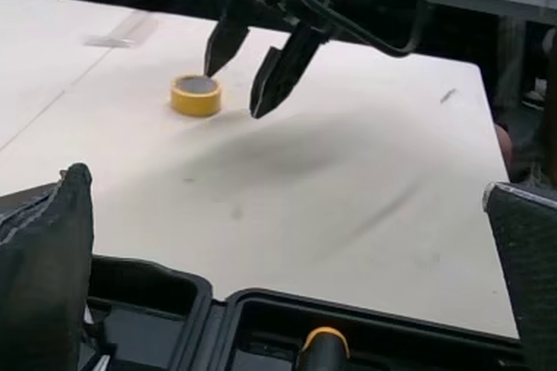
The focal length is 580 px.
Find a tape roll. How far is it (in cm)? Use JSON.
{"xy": [195, 94], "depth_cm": 48.7}
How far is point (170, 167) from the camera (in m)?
0.430
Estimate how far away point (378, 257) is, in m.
0.373
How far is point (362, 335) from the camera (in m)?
0.286
